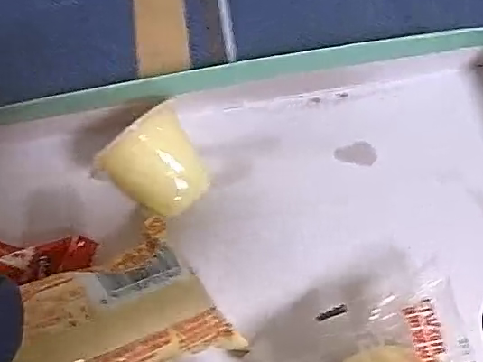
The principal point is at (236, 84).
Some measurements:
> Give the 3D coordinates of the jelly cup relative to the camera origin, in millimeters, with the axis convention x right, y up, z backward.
(-37, -22, -217)
